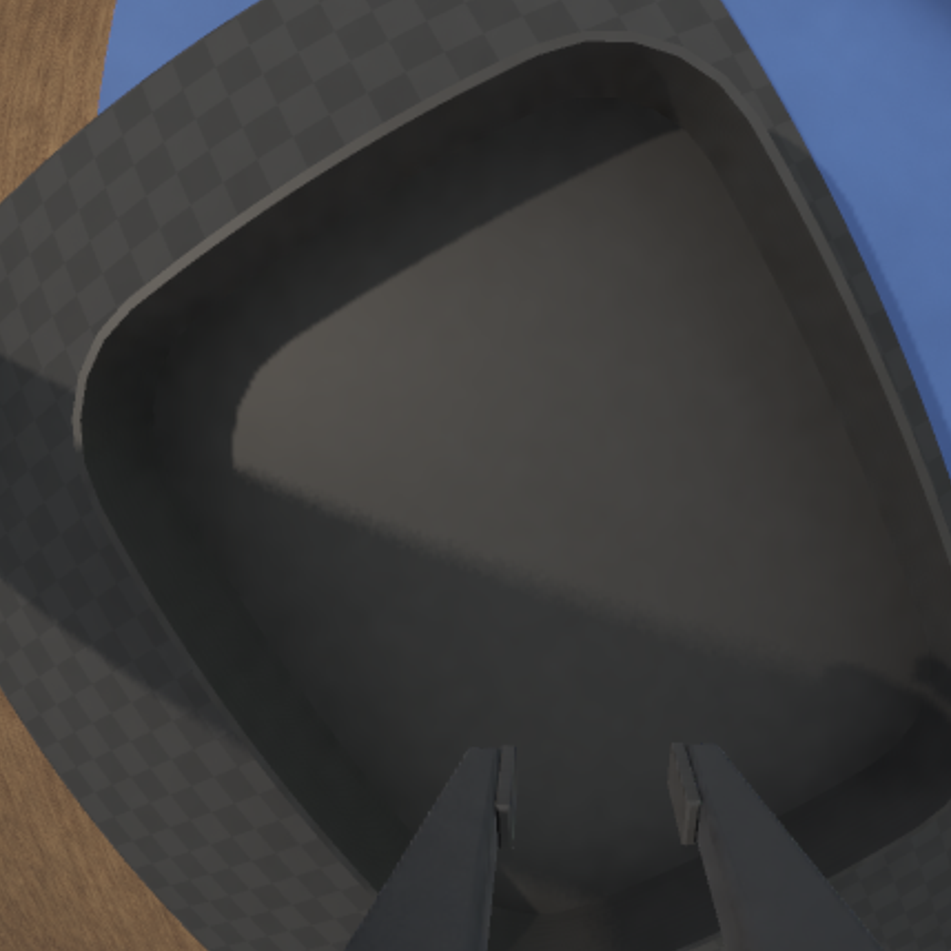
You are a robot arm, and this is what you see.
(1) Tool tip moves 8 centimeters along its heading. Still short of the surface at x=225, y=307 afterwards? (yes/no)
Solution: yes
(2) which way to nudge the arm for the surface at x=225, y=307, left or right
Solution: left
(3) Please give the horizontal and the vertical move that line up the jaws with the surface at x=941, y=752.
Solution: 12.3 centimeters right; 6.9 centimeters down
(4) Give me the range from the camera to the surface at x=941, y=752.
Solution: 20.1 centimeters
